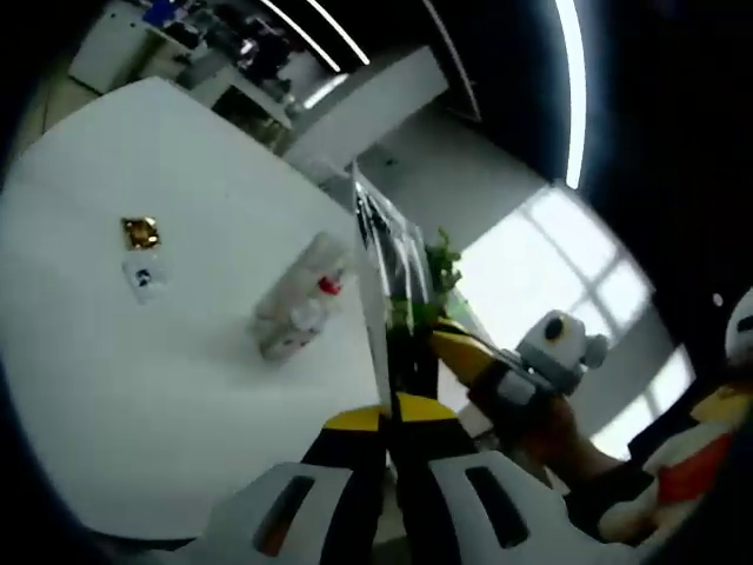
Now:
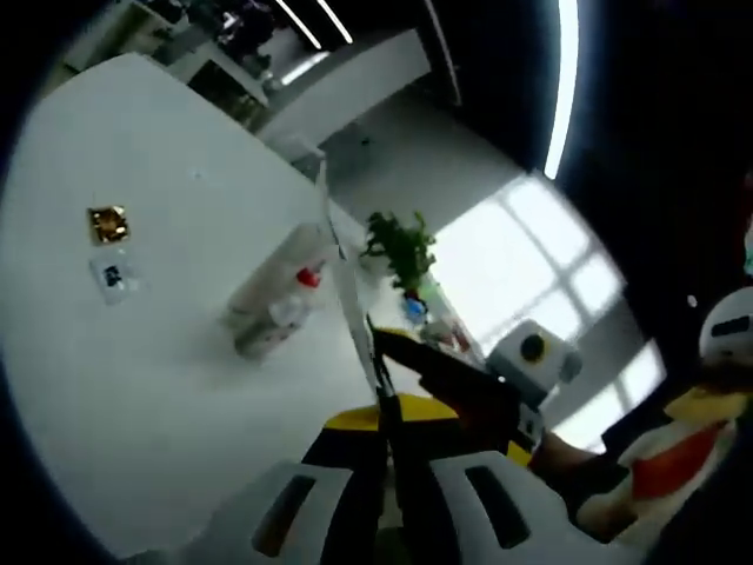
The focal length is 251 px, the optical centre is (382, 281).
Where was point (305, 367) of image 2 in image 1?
[326, 375]
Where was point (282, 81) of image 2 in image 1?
[305, 105]
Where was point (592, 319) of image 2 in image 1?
[622, 331]
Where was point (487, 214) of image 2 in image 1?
[512, 228]
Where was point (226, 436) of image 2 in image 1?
[241, 430]
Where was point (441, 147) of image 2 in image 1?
[464, 164]
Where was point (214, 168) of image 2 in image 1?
[241, 188]
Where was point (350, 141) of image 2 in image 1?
[374, 163]
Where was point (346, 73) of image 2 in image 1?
[366, 94]
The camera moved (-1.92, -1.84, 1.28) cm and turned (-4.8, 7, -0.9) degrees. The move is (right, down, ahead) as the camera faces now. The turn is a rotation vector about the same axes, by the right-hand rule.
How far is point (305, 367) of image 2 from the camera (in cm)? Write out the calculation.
Match in image 1: (326, 375)
Lens distortion: small
With the camera's turn undone = (326, 375) rotated by (4.8, -7, 0.9) degrees = (293, 353)
Parallax in y = 353 - 367 = -14 px
Pixels from centre = 353 - 281 = 72 px
Depth = (focal length * move down - pixels from centre * move ahead) / parallax = (251 * (-1.84) - 72 * 1.28) / (-14) = (-461.84 - 92.16) / (-14) = -554 / (-14) = 39.6 cm
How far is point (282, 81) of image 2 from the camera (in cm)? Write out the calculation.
Match in image 1: (305, 105)
Lens distortion: too large to triangulate
Depth ≈ 310.5 cm
